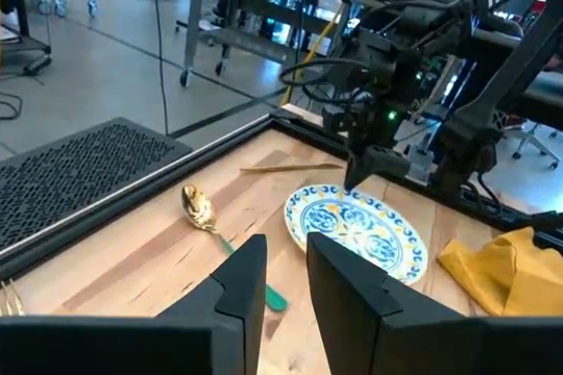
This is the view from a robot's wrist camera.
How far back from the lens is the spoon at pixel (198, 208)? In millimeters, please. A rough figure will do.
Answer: approx. 432 millimeters
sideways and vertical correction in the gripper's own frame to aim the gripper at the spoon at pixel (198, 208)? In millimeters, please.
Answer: left by 85 millimeters, down by 114 millimeters
